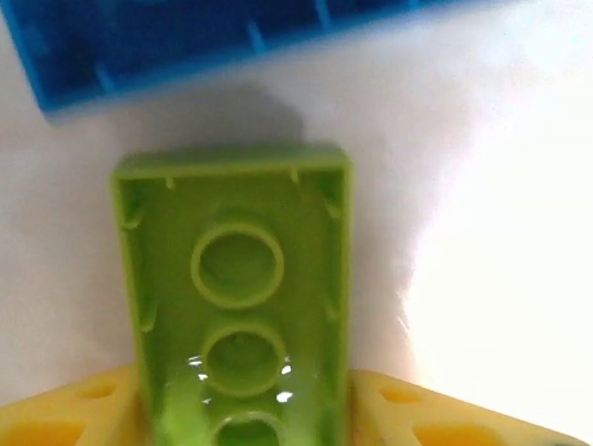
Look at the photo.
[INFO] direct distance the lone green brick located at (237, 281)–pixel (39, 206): 33 millimetres.
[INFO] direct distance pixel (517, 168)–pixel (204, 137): 50 millimetres.
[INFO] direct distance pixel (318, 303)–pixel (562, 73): 51 millimetres.
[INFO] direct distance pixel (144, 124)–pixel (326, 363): 47 millimetres.
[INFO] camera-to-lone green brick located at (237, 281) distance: 75 millimetres.
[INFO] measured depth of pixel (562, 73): 79 millimetres.
